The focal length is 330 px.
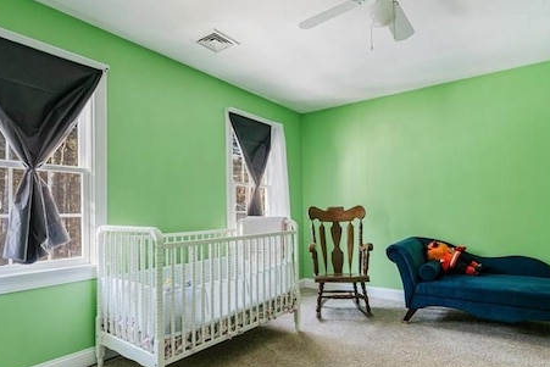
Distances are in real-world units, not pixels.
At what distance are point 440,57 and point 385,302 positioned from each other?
2.59m

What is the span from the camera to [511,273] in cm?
304

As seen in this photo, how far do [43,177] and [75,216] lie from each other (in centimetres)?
32

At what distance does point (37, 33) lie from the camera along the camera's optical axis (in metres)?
2.24

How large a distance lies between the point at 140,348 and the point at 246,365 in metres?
0.72

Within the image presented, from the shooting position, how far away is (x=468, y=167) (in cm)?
344

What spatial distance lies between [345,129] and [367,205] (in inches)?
40.4

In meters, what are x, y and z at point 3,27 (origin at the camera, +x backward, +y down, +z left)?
(-2.10, -0.91, 1.61)

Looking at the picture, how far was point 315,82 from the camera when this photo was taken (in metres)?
3.60

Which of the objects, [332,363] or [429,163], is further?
[429,163]

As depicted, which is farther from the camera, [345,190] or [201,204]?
[345,190]

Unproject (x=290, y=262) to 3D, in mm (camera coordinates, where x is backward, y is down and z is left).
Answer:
(-2874, 714, -147)

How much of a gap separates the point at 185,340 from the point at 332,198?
286cm

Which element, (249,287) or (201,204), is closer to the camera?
(249,287)

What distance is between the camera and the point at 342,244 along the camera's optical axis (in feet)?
13.6

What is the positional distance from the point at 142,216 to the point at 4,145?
3.14 ft

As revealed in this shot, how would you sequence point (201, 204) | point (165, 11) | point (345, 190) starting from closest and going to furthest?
1. point (165, 11)
2. point (201, 204)
3. point (345, 190)

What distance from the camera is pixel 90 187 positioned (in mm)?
2403

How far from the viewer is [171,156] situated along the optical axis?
9.70ft

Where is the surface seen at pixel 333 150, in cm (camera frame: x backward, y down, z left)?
(-442, -42, -79)

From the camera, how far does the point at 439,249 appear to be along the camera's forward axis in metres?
3.27

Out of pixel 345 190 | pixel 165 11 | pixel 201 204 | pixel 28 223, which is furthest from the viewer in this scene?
pixel 345 190

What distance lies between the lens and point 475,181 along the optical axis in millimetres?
3399
